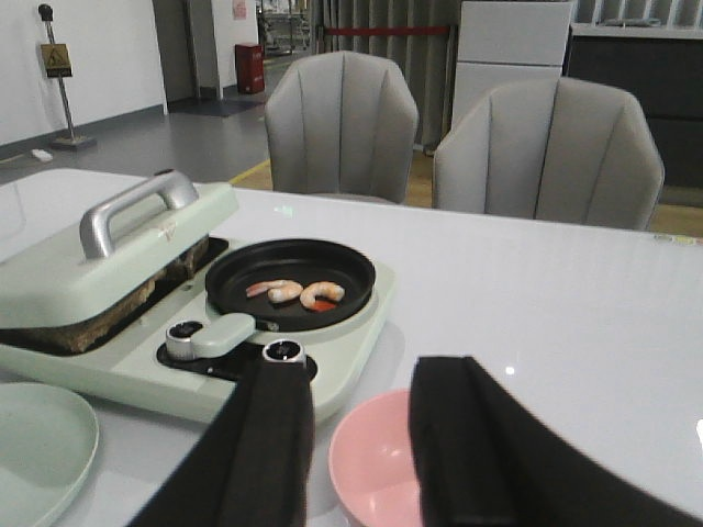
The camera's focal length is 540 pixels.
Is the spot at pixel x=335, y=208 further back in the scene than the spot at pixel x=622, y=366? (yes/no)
Yes.
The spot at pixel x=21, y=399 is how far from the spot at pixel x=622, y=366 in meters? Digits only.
0.543
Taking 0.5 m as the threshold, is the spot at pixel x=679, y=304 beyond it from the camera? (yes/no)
Yes.
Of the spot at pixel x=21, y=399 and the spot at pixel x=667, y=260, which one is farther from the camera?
spot at pixel x=667, y=260
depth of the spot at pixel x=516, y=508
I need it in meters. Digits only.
0.071
